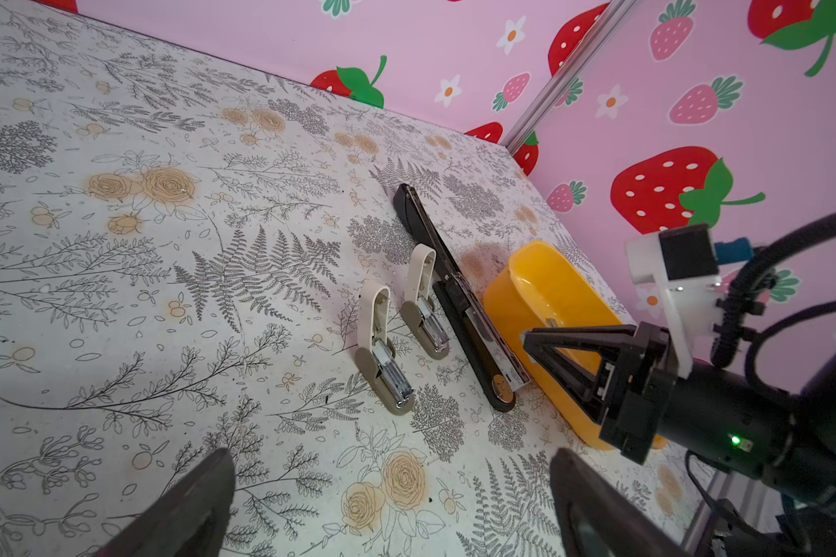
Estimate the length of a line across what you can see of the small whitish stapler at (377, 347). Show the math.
Physical size ≈ 10.7 cm
Opposite edges: (363, 285), (393, 413)
Size in the image = √((393 − 363)² + (413 − 285)²) = 131 px
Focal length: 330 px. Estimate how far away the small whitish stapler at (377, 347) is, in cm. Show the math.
Depth = focal length × physical size / size in the image = 330 × 10.7 / 131 = 27.0 cm
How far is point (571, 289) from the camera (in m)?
0.477
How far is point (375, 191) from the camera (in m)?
0.451
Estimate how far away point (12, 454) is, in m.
0.168
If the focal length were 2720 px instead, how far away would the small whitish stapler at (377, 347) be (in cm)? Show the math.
Depth = focal length × physical size / size in the image = 2720 × 10.7 / 131 = 222.2 cm
